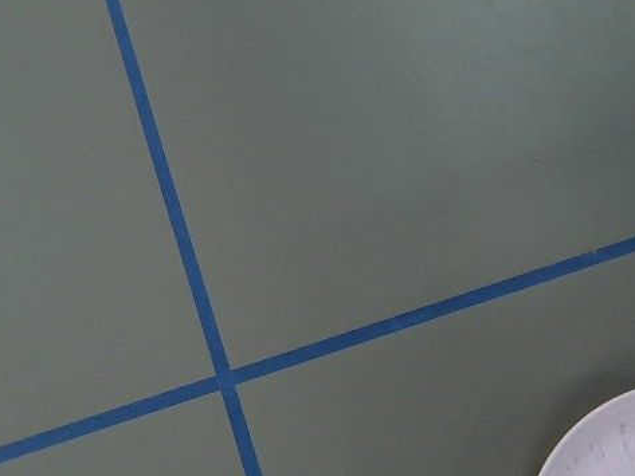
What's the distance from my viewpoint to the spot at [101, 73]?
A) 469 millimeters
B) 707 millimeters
A
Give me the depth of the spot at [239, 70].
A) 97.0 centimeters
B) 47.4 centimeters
B
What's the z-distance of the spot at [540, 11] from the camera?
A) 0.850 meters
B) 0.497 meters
B
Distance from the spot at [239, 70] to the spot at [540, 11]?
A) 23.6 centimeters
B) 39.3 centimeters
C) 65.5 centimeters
A
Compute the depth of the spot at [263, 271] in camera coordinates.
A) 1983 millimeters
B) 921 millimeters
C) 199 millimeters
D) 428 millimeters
D
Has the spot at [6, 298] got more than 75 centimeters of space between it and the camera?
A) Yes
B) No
B
